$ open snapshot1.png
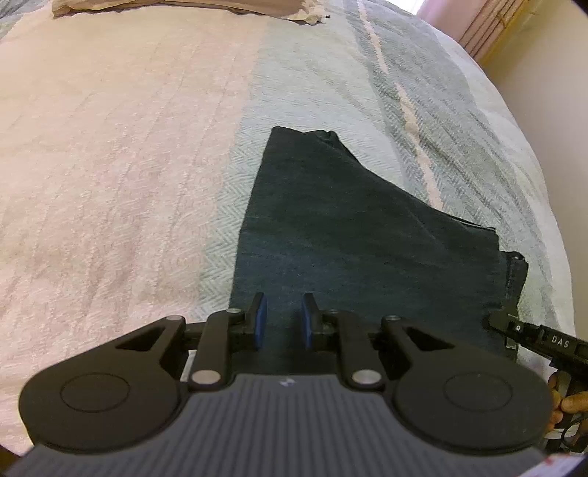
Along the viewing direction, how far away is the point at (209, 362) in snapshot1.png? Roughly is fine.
Approx. 3 in.
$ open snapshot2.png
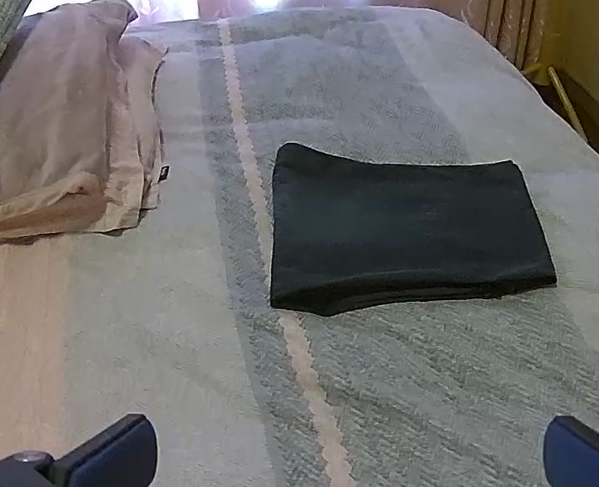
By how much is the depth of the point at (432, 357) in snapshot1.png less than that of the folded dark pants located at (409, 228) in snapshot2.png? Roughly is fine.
28 in.
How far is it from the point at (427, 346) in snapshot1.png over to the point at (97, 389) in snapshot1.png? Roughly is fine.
Approx. 4 in.
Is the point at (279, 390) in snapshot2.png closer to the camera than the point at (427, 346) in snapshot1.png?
Nope.
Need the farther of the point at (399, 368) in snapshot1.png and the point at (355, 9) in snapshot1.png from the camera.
The point at (355, 9) in snapshot1.png.
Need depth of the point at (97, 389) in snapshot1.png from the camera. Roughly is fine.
Approx. 2 in.
